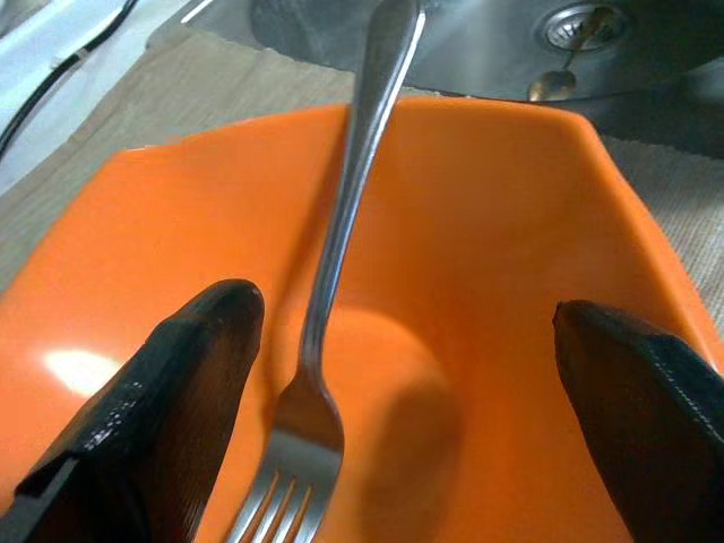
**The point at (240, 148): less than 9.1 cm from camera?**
No.

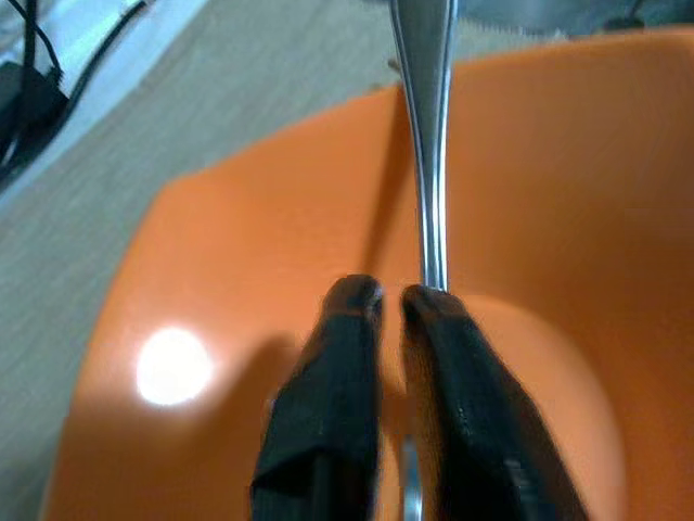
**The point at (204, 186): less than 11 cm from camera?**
No.

